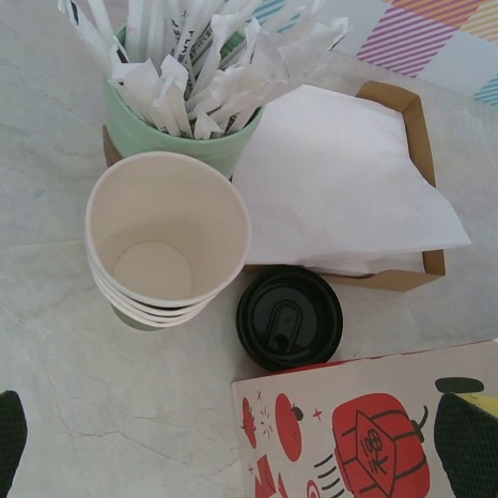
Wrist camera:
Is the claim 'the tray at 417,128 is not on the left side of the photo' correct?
yes
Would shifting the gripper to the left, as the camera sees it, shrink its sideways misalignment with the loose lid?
no
